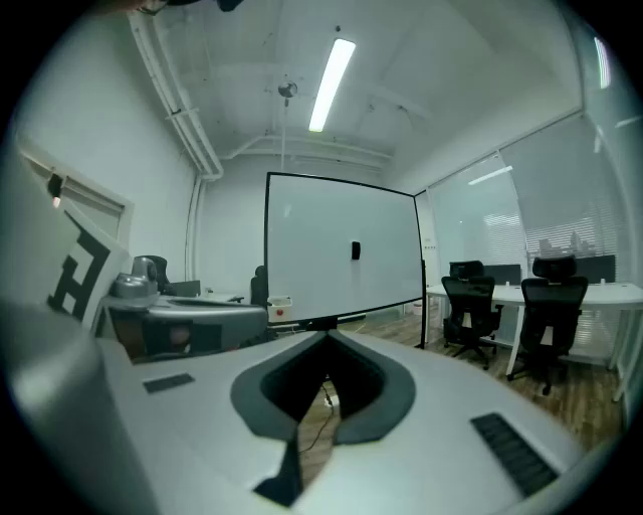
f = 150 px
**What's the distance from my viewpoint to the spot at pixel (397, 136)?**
2.42 m

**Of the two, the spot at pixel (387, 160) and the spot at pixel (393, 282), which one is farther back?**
the spot at pixel (387, 160)

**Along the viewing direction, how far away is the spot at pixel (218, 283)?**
2.37 m

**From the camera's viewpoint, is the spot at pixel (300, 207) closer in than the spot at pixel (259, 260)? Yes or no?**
yes

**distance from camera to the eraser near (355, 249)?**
0.93 m

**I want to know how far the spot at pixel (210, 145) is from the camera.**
1.52 m

